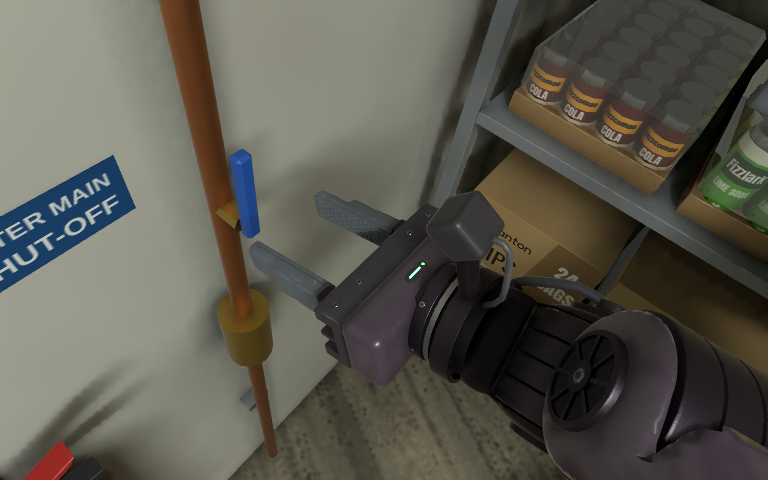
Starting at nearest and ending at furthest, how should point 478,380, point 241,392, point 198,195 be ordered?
1. point 478,380
2. point 198,195
3. point 241,392

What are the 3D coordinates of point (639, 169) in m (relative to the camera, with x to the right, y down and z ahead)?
(0.393, -0.108, 0.769)

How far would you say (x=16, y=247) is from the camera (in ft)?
1.294

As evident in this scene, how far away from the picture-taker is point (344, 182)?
2.657 feet

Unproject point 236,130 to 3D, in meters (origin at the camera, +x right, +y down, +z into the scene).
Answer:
(-0.154, -0.115, 0.524)

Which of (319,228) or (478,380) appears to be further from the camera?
(319,228)

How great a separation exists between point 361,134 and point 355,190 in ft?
0.428

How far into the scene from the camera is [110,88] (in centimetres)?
38.0

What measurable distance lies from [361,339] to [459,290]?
0.059 meters

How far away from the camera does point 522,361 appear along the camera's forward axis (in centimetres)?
25.5

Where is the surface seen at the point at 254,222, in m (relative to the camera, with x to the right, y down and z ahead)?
(-0.125, -0.017, 0.482)

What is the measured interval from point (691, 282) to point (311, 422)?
1.010 metres

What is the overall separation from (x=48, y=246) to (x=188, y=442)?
637 millimetres

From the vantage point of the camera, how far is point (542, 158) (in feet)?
2.716

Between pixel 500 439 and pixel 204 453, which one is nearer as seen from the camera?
pixel 204 453

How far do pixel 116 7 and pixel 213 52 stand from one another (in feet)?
0.323

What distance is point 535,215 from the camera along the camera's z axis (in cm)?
100.2

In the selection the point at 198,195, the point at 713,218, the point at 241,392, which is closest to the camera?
the point at 198,195

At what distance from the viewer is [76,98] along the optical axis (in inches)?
14.28

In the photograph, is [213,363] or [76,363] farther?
[213,363]

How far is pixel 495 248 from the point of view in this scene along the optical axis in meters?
1.092

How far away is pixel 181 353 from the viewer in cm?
70.9

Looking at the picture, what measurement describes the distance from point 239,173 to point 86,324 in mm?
251
